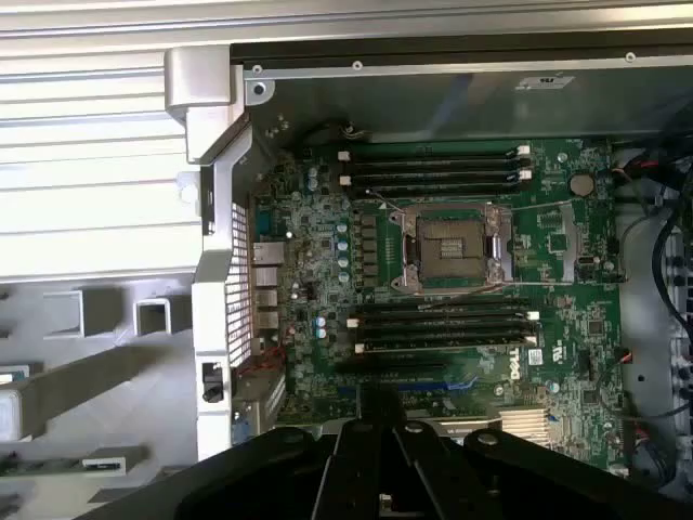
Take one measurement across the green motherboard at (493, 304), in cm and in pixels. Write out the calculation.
Actual span ≈ 29.4 cm
Opposite edges: (276, 306), (618, 304)
Apparent span = sqrt((618 - 276)^2 + (306 - 304)^2) = 342 px
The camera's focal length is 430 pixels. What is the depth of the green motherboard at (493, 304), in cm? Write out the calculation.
Distance from the camera = focal length * actual span / apparent span = 430 * 29.4 / 342 = 37.0 cm
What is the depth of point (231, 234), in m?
0.226
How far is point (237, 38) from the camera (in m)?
0.389
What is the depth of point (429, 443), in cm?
9.8
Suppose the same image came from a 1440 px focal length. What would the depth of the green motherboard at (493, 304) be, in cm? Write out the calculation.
Distance from the camera = focal length * actual span / apparent span = 1440 * 29.4 / 342 = 123.8 cm
